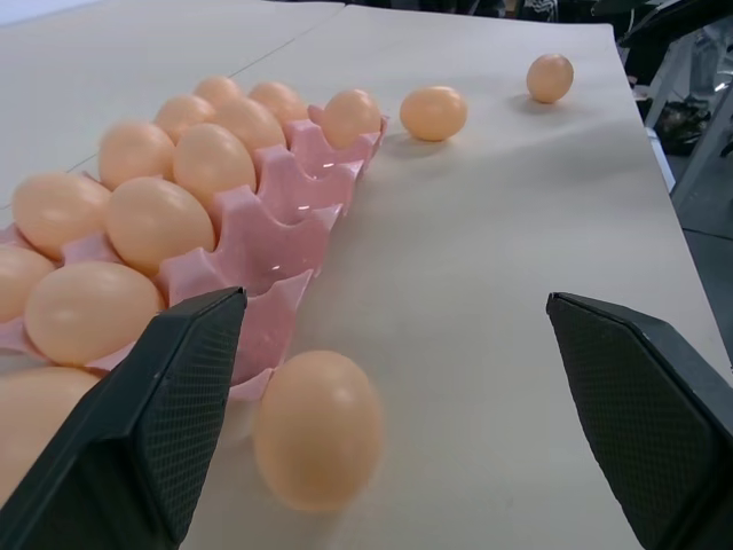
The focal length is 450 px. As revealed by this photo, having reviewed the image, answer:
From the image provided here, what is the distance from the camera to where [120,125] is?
0.702 ft

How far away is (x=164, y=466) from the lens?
0.205 feet

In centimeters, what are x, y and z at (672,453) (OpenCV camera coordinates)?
(4.3, 2.5, 6.3)

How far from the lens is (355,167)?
0.242 m

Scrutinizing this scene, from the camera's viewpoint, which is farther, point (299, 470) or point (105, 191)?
point (105, 191)

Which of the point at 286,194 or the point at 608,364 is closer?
the point at 608,364

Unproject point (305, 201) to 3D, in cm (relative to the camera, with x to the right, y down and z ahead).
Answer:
(-3.2, -3.9, 23.6)

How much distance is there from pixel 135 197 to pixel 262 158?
0.237 feet

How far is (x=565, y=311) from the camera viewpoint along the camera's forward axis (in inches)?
3.83

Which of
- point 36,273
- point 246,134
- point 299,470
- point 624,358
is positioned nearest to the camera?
point 624,358

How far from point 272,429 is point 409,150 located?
251 mm

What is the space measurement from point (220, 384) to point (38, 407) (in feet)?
0.260

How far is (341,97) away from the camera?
28.4cm

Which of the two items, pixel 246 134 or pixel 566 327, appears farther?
pixel 246 134

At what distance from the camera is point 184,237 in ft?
0.579

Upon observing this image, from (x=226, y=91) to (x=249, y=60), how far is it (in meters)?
0.257

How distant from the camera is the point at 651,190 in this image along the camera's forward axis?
0.962 feet

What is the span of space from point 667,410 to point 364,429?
0.081 metres

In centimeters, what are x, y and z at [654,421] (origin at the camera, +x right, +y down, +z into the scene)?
(4.3, 2.2, 6.7)

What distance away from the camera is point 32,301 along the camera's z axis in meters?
0.144

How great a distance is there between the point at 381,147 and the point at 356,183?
0.194 feet

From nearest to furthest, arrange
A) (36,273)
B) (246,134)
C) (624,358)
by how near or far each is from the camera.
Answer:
(624,358) < (36,273) < (246,134)

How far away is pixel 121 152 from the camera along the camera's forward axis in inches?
8.16
